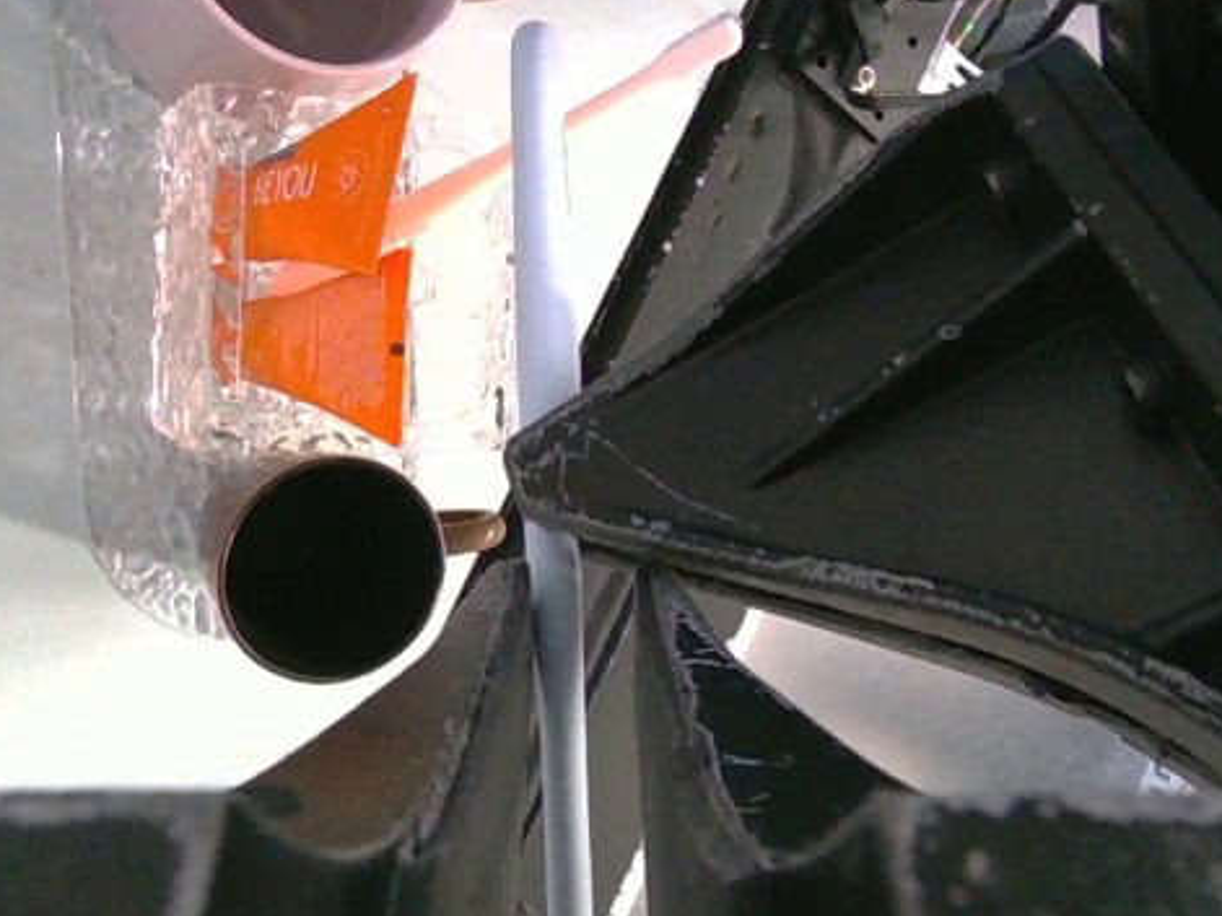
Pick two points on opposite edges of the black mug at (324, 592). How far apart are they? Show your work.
True size: about 6.6 cm
Endpoints: (289, 676), (379, 466)
Size in the image = sqrt((379 - 289)^2 + (676 - 466)^2) = 228 px
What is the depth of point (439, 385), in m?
0.431
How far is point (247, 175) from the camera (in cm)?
31.1
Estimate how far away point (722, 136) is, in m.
0.481
